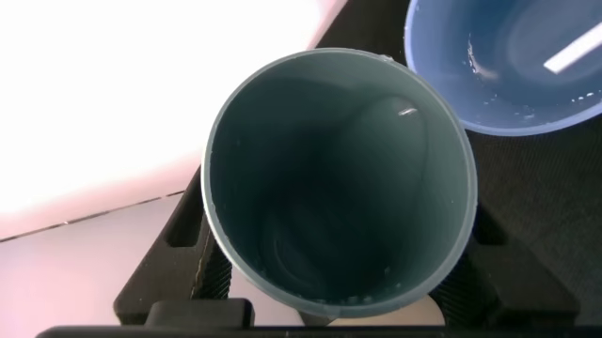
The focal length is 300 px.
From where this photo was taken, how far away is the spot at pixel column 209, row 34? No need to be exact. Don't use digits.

twenty-seven centimetres

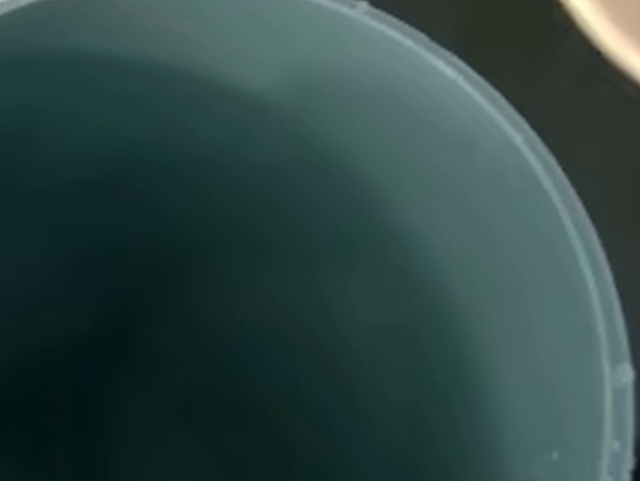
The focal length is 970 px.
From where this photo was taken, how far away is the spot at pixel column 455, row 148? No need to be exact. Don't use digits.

nine centimetres

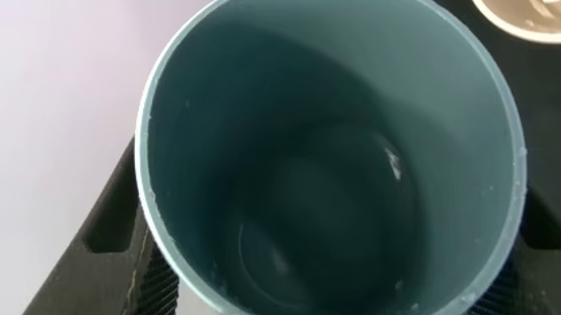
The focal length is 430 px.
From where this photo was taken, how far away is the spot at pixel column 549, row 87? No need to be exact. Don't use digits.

twenty-six centimetres

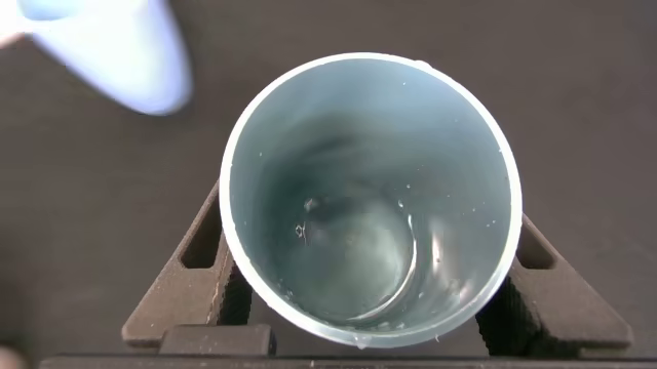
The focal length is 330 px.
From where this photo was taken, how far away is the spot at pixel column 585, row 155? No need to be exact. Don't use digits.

twenty-five centimetres

